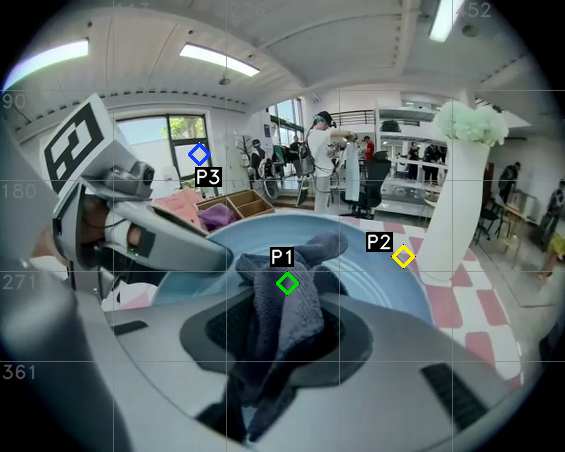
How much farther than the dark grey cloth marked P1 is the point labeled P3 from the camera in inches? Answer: ~105.1 inches
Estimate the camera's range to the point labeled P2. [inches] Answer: ~8.8 inches
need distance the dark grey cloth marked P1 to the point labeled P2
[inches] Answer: ~12.1 inches
